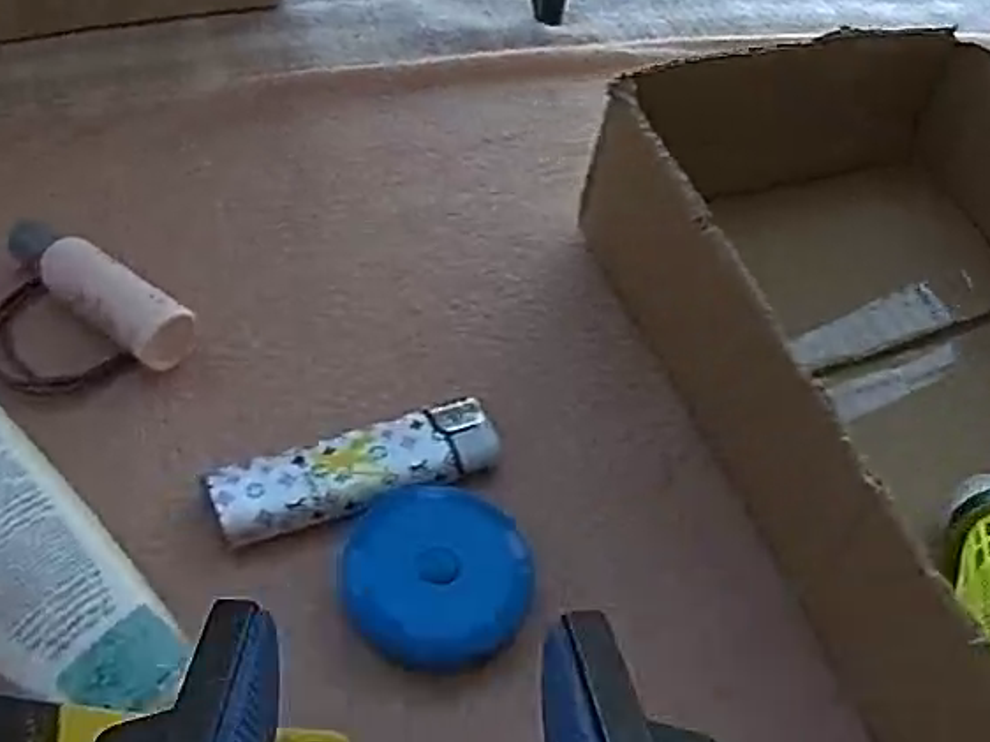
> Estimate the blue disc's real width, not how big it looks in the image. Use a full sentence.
Measured across, the blue disc comes to 4.9 centimetres.
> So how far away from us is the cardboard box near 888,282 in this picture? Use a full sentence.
In camera coordinates, the cardboard box near 888,282 has a depth of 35.6 centimetres.
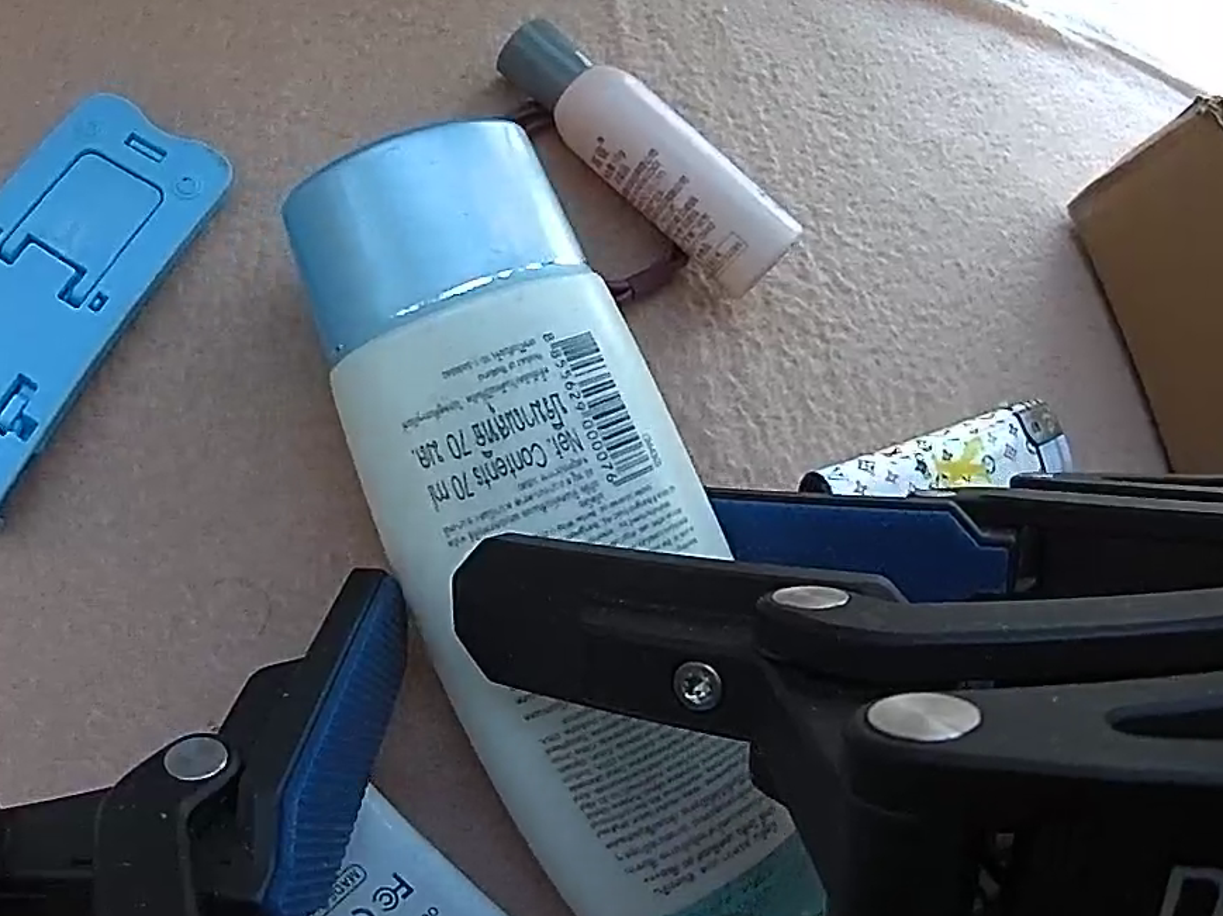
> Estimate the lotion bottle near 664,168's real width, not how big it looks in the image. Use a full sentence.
Measured across, the lotion bottle near 664,168 comes to 2.0 centimetres.
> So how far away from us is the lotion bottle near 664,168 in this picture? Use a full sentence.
In camera coordinates, the lotion bottle near 664,168 has a depth of 16.2 centimetres.
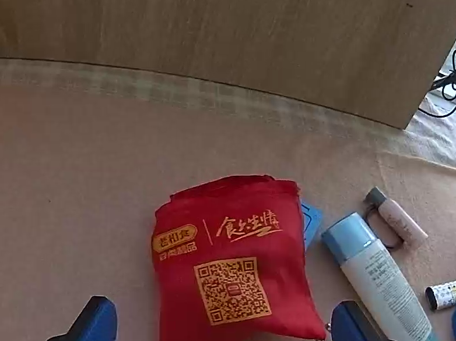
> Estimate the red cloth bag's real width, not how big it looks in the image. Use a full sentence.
Measured across, the red cloth bag comes to 9.0 centimetres.
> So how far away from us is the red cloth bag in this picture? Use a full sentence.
In camera coordinates, the red cloth bag has a depth of 20.4 centimetres.
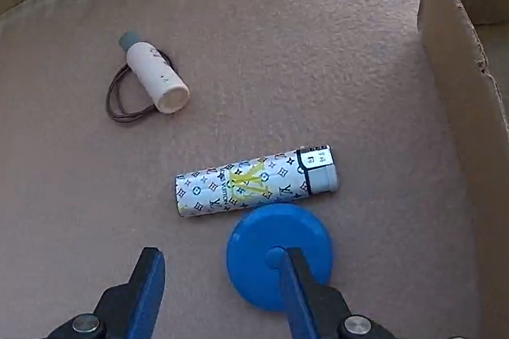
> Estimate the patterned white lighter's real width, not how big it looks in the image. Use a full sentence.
Measured across, the patterned white lighter comes to 2.2 centimetres.
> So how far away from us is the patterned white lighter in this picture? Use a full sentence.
In camera coordinates, the patterned white lighter has a depth of 16.0 centimetres.
